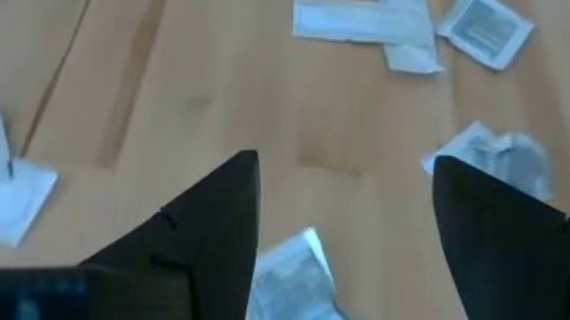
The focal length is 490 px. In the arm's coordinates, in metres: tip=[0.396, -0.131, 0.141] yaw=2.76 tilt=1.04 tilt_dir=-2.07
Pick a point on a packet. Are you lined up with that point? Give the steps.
Packet: at (303, 295)
Where the gripper would land if lowered straight down: (275, 318)
Gap right in the picture ≈ 0.011 m
Gap up in the picture ≈ 0.010 m
Picture right, in the arm's axes = (cos(yaw), sin(yaw)) = (cos(2.76), sin(2.76)) = (-0.928, 0.372)
Picture up, in the arm's axes = (-sin(yaw), cos(yaw)) = (-0.372, -0.928)
Move = gap right * picture right + gap up * picture up = 0.011 * (-0.928, 0.372) + 0.010 * (-0.372, -0.928) = (-0.014, -0.005) m
New position = tip + move = (0.396, -0.131) + (-0.014, -0.005) = (0.382, -0.136) m
Length of the move = sqrt((-0.014)^2 + (-0.005)^2) = 0.015 m
Lined up (within 0.02 m)? 0.015 < 0.02, so yes
